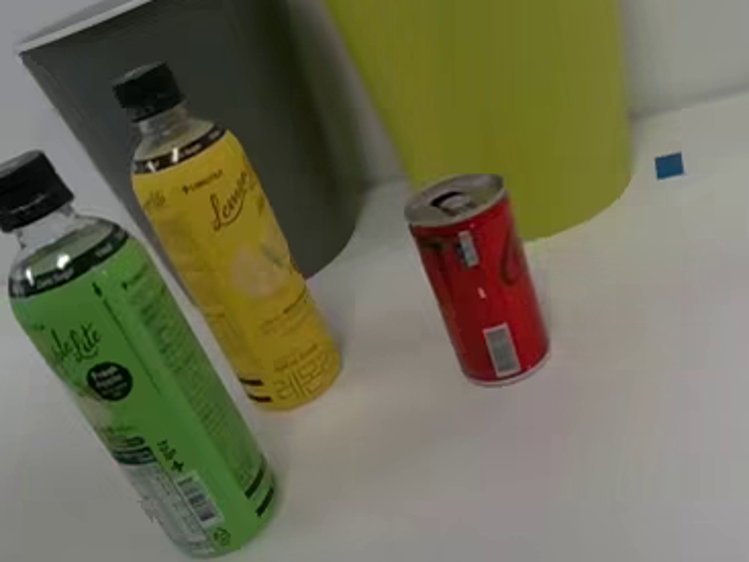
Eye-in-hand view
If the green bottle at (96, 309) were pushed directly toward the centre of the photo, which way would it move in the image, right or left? right
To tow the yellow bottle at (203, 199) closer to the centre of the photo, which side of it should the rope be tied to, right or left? right
